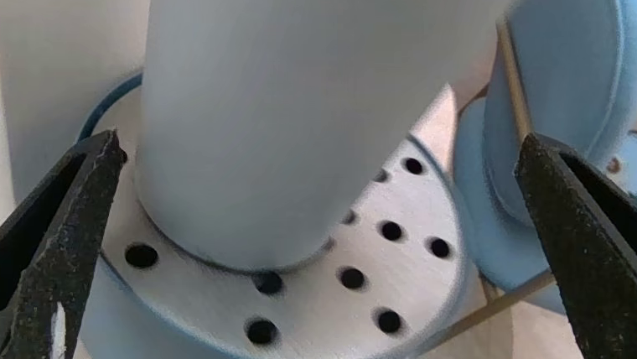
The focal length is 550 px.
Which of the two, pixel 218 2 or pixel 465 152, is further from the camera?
pixel 465 152

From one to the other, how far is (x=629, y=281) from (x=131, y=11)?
0.477ft

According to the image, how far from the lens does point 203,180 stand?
5.15 inches

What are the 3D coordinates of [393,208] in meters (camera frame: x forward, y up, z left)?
(0.181, -0.009, -0.024)

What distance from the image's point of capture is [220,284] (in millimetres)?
146

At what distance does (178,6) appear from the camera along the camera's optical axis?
10.7 cm

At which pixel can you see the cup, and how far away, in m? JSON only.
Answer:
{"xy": [300, 29], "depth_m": 0.099}

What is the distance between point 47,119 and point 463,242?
0.438 ft

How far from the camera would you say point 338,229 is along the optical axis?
0.556ft

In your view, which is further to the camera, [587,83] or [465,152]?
[465,152]

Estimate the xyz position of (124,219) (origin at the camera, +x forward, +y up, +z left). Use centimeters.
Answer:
(15.2, -1.1, 5.5)

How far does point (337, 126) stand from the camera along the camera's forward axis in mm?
116

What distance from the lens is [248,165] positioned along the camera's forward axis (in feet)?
0.41

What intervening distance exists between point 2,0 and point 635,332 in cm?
14.2

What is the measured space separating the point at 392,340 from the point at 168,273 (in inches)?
2.45

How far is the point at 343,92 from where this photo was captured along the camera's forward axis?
0.11m

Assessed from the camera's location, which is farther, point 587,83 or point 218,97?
point 587,83

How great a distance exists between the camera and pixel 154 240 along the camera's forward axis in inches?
5.90

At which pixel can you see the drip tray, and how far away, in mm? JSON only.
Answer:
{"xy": [318, 299], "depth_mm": 150}
